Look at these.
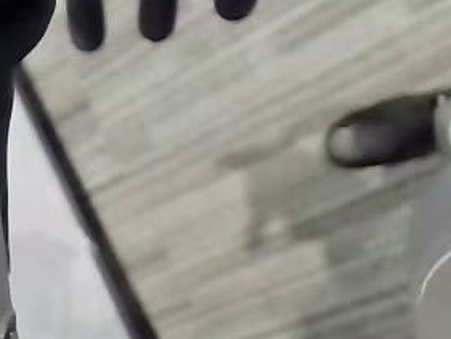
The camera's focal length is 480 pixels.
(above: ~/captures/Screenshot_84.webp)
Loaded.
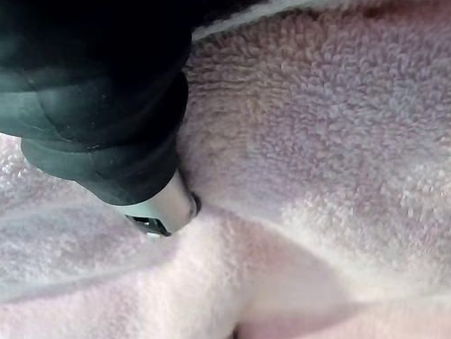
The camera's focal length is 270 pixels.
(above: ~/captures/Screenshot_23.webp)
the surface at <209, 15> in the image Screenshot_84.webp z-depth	593 mm.
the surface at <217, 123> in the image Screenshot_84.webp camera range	602 mm.
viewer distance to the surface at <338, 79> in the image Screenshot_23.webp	70 mm.
